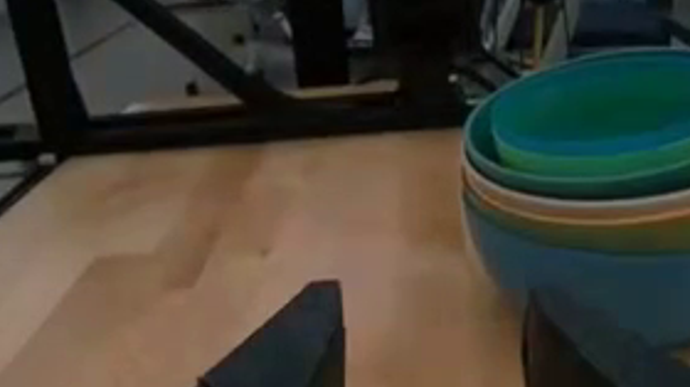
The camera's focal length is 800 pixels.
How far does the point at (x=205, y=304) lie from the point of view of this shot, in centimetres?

48.2 centimetres

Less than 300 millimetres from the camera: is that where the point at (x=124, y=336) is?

No

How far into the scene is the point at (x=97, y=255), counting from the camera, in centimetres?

56.9 centimetres

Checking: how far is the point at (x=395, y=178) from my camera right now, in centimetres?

64.0 centimetres

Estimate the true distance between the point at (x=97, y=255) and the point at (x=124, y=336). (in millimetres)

127 millimetres

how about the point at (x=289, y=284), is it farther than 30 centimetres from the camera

Yes

